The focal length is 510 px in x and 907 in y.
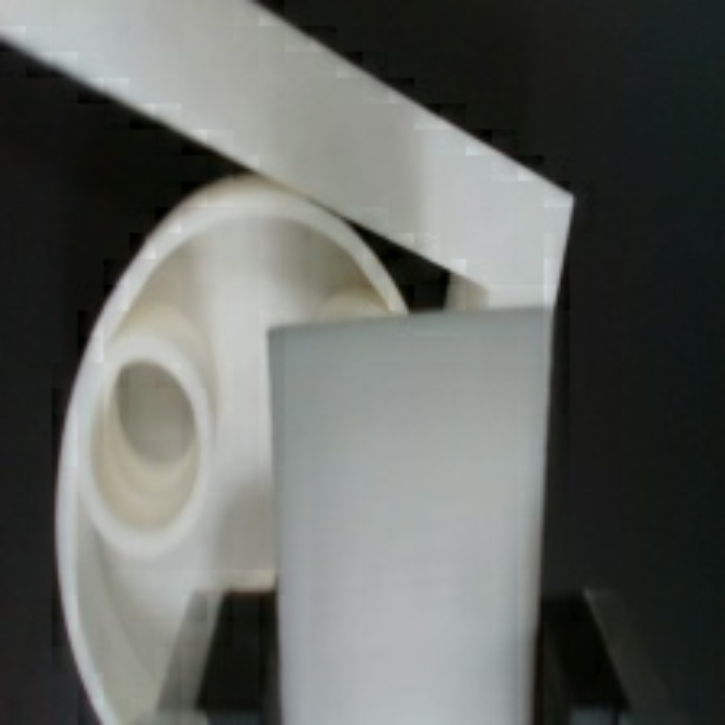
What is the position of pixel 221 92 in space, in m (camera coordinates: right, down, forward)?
(-0.035, -0.035, 0.121)

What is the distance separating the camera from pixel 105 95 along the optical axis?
0.142 meters

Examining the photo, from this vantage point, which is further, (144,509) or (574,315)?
(574,315)

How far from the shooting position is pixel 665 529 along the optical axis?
0.207 metres

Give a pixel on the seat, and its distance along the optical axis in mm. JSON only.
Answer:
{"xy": [131, 406], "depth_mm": 153}

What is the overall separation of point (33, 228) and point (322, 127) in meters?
0.084

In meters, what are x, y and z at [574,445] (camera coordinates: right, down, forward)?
(0.077, 0.019, 0.192)

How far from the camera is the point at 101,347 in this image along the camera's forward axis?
0.128 meters

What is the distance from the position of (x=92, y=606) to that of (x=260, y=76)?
0.094 meters

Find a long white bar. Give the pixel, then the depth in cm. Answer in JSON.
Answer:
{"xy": [390, 147], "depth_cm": 13.2}

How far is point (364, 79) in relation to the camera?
12.8 centimetres

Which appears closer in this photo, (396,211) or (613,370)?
(396,211)

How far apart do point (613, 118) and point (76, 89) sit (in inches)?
6.63

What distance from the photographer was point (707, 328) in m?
0.198

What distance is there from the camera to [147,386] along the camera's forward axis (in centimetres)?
15.3

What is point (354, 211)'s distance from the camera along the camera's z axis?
133mm

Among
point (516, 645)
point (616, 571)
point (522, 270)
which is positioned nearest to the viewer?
point (516, 645)

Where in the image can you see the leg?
(406, 487)

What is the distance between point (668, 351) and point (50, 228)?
211 millimetres

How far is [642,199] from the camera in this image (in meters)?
0.183
